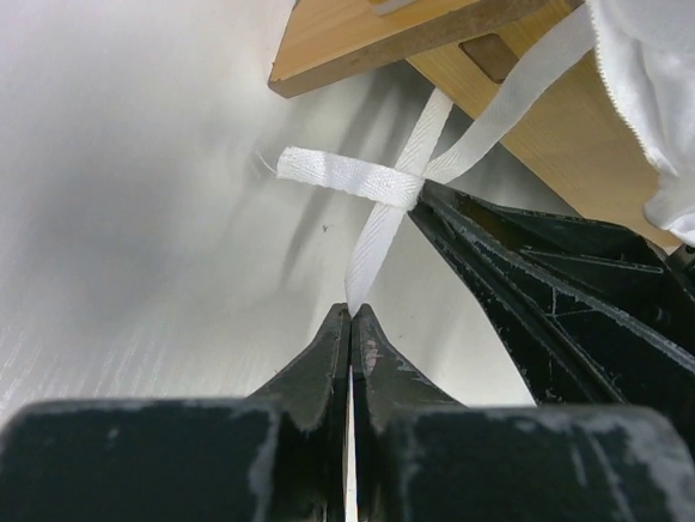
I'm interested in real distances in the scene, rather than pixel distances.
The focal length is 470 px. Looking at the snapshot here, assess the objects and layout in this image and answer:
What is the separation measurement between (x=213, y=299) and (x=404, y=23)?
0.345 feet

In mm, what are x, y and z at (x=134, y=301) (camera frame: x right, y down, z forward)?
(-65, 12, 144)

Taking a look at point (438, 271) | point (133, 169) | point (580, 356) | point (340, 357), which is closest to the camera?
point (340, 357)

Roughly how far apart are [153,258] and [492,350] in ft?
0.66

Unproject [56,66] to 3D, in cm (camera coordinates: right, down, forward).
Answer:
(-7.9, -5.3, 12.6)

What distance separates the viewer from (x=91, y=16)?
130 millimetres

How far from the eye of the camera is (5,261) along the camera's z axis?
123 millimetres

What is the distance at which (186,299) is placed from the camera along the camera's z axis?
0.15 m

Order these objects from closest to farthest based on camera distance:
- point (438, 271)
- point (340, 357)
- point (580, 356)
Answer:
point (340, 357), point (580, 356), point (438, 271)

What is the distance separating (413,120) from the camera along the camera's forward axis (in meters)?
0.21

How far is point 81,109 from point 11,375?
75 millimetres

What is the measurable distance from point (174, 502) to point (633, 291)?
0.498 feet

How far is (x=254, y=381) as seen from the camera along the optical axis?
174 millimetres

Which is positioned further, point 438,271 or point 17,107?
point 438,271

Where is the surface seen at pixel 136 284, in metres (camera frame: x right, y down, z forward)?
(-0.065, 0.007, 0.145)

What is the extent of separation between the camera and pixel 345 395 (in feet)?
0.27

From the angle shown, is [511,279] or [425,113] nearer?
[511,279]

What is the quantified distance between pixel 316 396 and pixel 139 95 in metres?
0.11

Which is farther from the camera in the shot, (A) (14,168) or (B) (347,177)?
(B) (347,177)

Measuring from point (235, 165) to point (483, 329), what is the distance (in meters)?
0.17

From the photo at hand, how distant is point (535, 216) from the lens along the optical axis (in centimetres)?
15.8

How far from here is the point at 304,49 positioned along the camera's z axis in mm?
153

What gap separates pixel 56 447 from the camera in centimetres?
3.2
